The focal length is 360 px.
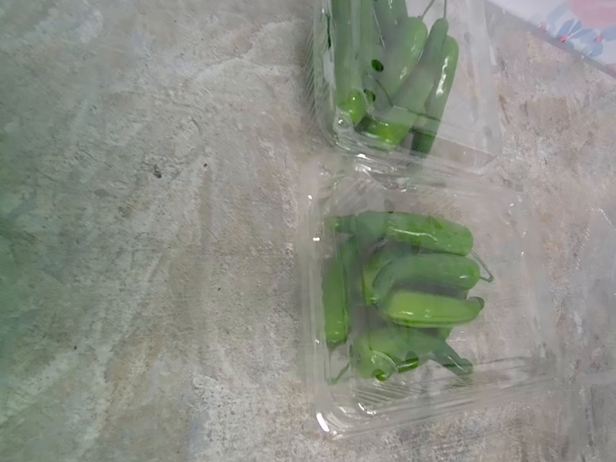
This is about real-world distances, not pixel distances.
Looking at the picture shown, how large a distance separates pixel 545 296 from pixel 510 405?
113 millimetres

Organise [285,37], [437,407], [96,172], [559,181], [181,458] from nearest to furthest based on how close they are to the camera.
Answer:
[181,458] → [96,172] → [437,407] → [285,37] → [559,181]

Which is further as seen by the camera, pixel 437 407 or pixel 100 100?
pixel 437 407

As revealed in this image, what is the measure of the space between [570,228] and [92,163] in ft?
1.414

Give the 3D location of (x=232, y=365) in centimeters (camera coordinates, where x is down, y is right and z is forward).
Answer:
(7.0, -4.1, 20.0)

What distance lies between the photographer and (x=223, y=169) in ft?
0.759

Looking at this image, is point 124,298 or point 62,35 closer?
point 124,298

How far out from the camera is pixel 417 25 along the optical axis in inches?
9.82

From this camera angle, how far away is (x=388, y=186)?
27.9 cm

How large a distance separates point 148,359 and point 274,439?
0.078 metres

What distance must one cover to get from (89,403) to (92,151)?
4.61 inches

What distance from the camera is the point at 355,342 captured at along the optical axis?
190 mm

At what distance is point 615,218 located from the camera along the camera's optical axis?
0.415 m

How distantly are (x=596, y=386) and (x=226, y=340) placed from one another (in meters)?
0.366

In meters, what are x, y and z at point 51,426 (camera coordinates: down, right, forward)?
(0.081, -0.112, 0.165)

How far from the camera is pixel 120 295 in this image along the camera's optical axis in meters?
0.191

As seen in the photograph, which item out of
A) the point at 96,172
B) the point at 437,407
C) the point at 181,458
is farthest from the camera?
the point at 437,407

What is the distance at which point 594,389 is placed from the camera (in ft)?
1.037

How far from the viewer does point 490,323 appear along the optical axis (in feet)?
0.931

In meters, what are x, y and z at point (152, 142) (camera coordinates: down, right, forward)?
(-0.044, -0.084, 0.220)

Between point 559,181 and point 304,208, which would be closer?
point 304,208

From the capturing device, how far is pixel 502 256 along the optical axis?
0.312 m

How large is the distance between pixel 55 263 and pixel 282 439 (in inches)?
5.56
